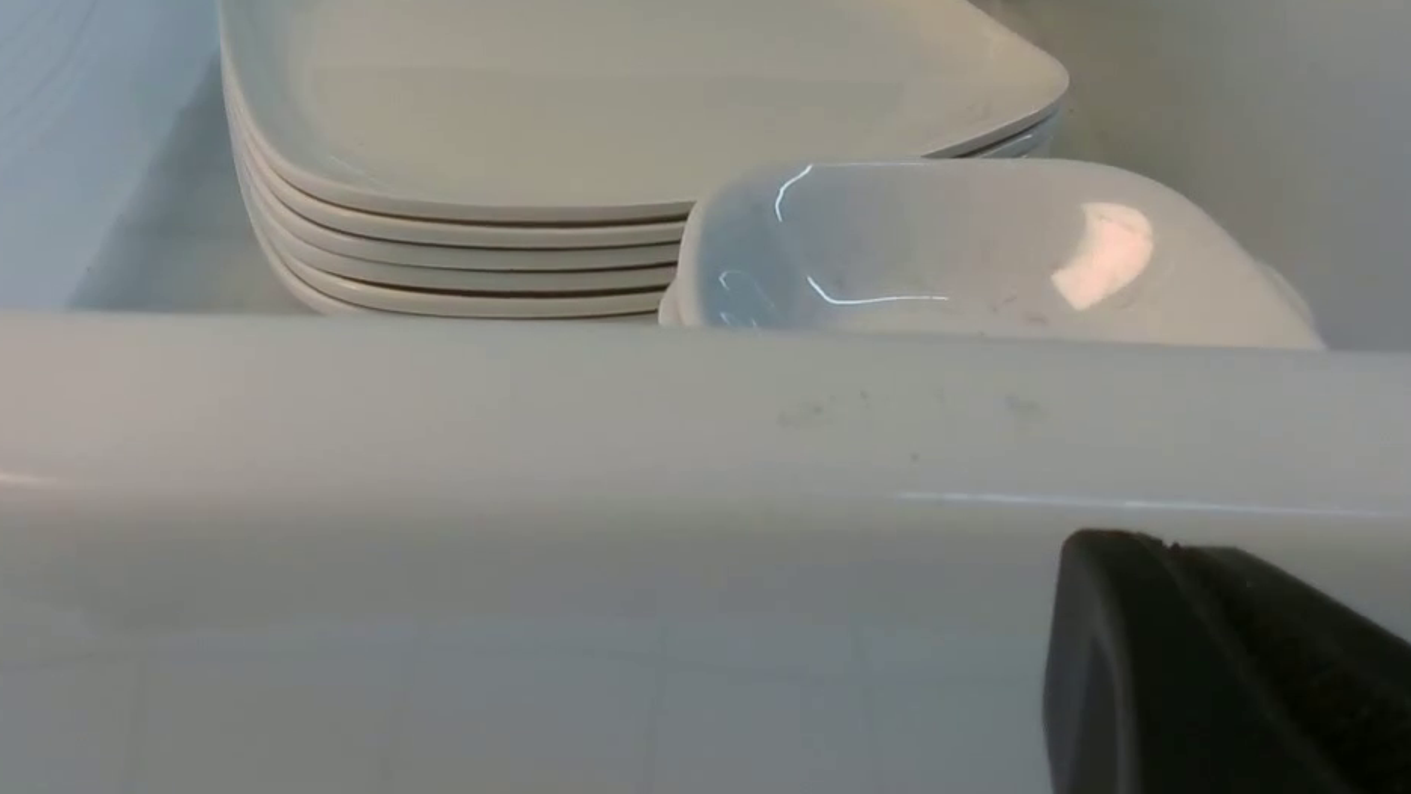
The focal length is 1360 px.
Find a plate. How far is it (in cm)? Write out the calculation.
Location: (516, 56)
Endpoints: (224, 72), (996, 22)
Apparent span = √((996 - 224)² + (72 - 22)²) = 774 px
Actual span ≈ 23.9 cm
Depth = focal length × actual span / apparent span = 1360 × 23.9 / 774 = 42.0 cm
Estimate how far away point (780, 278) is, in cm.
31.0
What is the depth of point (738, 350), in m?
0.15
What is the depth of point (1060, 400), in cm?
14.2
